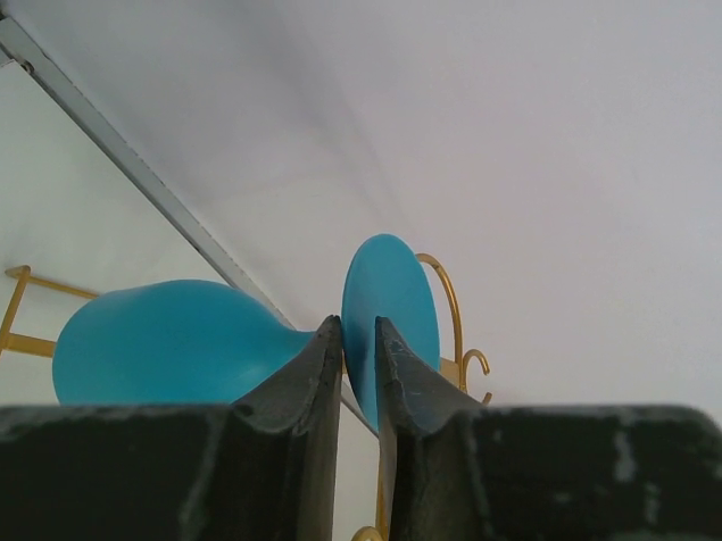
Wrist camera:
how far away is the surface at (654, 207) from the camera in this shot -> About 321 mm
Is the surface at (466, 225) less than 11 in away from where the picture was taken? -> No
